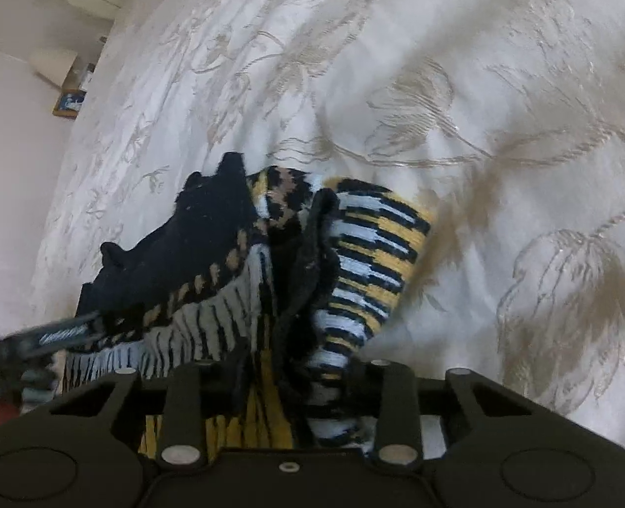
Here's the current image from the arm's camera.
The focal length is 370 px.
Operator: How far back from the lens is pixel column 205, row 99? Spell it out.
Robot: Thirty-one centimetres
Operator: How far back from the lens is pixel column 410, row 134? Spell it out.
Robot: Fourteen centimetres
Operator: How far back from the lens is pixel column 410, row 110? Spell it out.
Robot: Fifteen centimetres
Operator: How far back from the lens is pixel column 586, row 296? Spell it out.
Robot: Eight centimetres
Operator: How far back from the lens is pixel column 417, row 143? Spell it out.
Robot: Fourteen centimetres
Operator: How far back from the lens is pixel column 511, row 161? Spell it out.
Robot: Eleven centimetres
